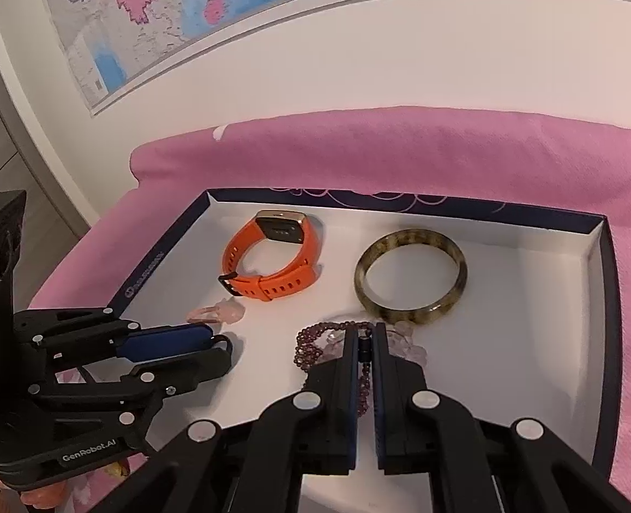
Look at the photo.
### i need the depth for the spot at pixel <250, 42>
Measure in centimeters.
The picture puts the spot at pixel <250, 42> at a depth of 27.1 centimeters.

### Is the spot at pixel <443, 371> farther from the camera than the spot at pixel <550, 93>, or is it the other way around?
When the spot at pixel <443, 371> and the spot at pixel <550, 93> are compared by camera distance, the farther is the spot at pixel <550, 93>.

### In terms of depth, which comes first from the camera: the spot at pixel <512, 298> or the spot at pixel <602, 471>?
Between the spot at pixel <512, 298> and the spot at pixel <602, 471>, the one more in the foreground is the spot at pixel <602, 471>.

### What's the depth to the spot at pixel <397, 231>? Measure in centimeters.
The spot at pixel <397, 231> lies at roughly 19.3 centimeters from the camera.

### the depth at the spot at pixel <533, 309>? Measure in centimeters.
In camera coordinates, the spot at pixel <533, 309> has a depth of 13.8 centimeters.

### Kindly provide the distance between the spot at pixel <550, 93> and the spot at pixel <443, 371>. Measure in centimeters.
The direct distance between the spot at pixel <550, 93> and the spot at pixel <443, 371> works out to 19.5 centimeters.

